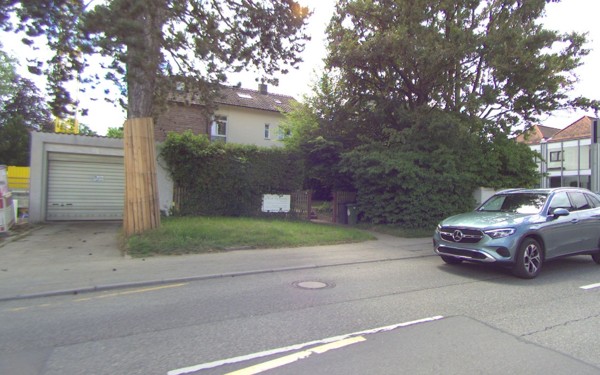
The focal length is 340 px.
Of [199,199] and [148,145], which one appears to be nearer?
[148,145]

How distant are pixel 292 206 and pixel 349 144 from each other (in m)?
3.85

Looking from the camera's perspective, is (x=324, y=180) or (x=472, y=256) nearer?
(x=472, y=256)

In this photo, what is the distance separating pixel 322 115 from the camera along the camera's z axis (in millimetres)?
16381

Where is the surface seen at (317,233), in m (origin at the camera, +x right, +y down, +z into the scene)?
(0.52, 1.32, 10.16)

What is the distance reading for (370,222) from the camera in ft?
43.8

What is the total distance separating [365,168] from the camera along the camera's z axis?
41.8 ft

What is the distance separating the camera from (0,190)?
32.8 feet

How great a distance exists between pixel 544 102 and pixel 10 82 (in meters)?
93.7

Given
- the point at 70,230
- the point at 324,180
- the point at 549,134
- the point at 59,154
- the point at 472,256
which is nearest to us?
the point at 472,256

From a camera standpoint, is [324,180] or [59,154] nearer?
[59,154]

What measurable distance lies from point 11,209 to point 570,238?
51.9ft

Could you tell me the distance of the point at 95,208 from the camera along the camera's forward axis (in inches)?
519

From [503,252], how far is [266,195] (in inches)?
405

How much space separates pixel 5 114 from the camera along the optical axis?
63.8m

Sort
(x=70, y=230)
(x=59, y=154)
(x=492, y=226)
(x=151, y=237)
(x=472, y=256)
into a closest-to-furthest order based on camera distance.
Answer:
(x=492, y=226) < (x=472, y=256) < (x=151, y=237) < (x=70, y=230) < (x=59, y=154)

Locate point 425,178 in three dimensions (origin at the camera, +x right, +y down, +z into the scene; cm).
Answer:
(444, -31, 1196)

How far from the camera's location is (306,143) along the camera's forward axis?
52.8 ft

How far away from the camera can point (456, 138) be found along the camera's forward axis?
1180 centimetres

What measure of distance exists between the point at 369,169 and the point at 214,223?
18.3 feet

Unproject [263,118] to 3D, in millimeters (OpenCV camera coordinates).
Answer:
(-2894, -5364, 27585)

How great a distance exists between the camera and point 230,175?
14063mm

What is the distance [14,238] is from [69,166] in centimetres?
433
